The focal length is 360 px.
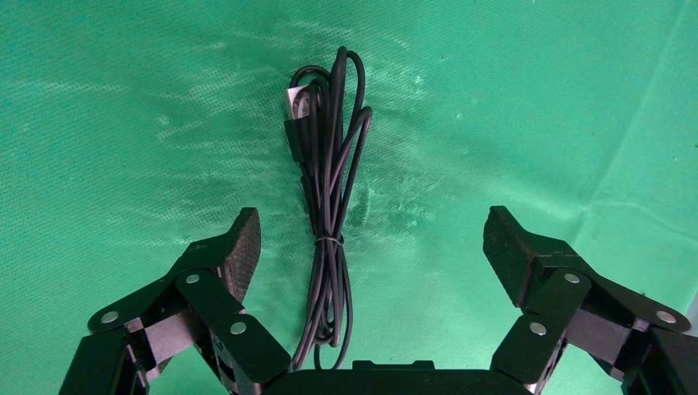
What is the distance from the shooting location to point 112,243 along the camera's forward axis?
0.145m

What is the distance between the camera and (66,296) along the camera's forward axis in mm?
145

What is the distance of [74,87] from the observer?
127 millimetres

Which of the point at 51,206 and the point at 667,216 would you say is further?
the point at 667,216

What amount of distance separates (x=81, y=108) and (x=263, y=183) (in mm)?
71

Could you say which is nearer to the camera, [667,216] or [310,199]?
[310,199]

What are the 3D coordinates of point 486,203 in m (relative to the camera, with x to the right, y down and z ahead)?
(0.076, 0.001, 0.200)

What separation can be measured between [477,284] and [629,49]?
0.161 meters

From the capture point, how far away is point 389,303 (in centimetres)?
19.8

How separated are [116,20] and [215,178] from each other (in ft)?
0.215

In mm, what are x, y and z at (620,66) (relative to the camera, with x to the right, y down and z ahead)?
(155, -78, 205)

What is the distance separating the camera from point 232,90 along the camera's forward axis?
14.4 centimetres

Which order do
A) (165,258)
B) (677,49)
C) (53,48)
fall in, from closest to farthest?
(53,48) → (165,258) → (677,49)

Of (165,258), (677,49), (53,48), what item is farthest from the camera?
(677,49)

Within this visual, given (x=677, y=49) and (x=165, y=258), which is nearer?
(x=165, y=258)

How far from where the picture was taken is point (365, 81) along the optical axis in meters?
0.160

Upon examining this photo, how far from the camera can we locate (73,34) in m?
0.123

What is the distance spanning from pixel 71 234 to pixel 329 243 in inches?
4.08

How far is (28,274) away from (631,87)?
1.043 ft

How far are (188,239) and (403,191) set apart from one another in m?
0.102

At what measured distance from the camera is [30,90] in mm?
124

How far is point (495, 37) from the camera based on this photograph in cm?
17.5

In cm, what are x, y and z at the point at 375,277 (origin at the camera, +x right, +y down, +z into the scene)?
(1.3, 4.0, 19.0)
